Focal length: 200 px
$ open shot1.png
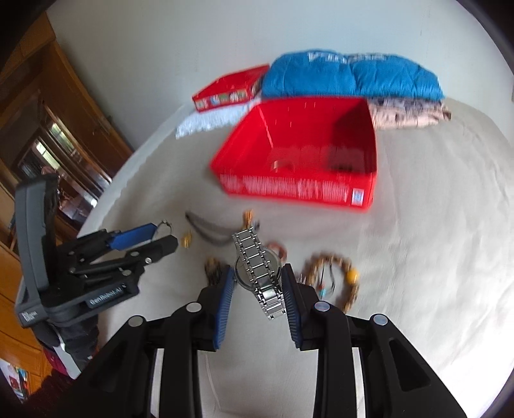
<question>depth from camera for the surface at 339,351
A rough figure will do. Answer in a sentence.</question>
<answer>That's 5 cm.</answer>
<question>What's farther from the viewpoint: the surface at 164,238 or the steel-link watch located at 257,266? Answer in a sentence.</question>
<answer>The surface at 164,238 is the farther one.</answer>
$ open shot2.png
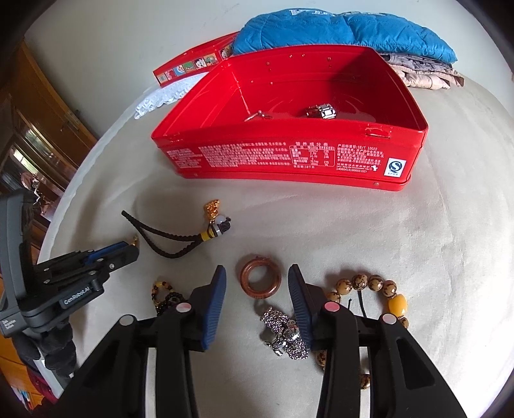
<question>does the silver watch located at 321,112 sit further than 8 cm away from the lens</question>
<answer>yes</answer>
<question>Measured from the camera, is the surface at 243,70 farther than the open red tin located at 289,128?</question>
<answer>yes</answer>
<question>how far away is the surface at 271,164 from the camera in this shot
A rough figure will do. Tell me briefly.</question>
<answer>Depth: 16 cm.</answer>
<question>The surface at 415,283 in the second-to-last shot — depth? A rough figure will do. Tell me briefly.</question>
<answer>Close to 17 cm.</answer>
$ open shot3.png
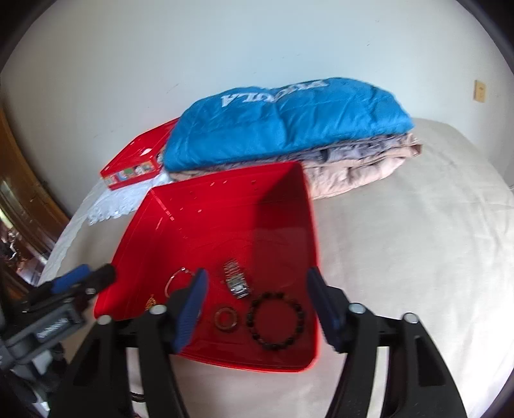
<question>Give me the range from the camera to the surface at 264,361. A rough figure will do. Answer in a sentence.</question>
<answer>That's 16 cm.</answer>
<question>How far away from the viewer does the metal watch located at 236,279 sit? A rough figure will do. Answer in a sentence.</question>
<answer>That's 20 cm.</answer>
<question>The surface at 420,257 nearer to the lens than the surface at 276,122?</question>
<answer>yes</answer>
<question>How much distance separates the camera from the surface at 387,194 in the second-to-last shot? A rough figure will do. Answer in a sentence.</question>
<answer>It's 14 cm away.</answer>
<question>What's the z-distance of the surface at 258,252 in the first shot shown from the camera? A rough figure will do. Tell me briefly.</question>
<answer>13 cm, roughly.</answer>
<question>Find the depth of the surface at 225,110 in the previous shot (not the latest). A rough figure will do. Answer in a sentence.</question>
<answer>The depth is 28 cm.</answer>
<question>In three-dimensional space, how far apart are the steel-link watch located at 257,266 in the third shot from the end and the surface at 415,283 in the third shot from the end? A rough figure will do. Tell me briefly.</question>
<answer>Somewhere around 20 cm.</answer>
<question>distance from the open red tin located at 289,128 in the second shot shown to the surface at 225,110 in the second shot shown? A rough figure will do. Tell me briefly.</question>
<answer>approx 20 cm</answer>
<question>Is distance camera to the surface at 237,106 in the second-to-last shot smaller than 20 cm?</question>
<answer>no</answer>
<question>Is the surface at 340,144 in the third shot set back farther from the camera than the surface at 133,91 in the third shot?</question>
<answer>no</answer>
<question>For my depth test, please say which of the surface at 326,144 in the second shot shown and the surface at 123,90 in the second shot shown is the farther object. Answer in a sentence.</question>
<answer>I think the surface at 123,90 in the second shot shown.</answer>
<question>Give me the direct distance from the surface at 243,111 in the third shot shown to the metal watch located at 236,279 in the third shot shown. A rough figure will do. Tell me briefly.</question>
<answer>roughly 28 cm</answer>
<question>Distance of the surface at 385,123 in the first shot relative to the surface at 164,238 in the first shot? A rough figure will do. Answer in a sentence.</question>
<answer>My estimate is 45 cm.</answer>
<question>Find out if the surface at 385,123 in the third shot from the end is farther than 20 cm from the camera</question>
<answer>yes</answer>
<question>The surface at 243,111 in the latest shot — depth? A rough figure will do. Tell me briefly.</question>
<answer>About 32 cm.</answer>
